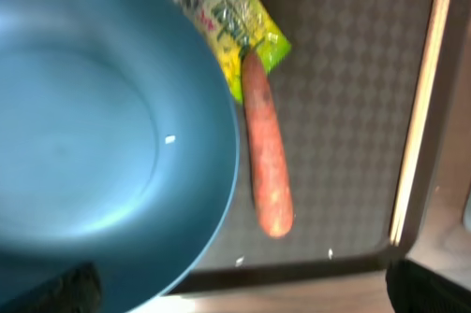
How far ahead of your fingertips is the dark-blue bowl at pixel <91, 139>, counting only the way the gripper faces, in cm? 11.1
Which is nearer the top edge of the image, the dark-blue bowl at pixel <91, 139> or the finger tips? the dark-blue bowl at pixel <91, 139>
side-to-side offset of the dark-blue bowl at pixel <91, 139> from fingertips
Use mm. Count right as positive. -96
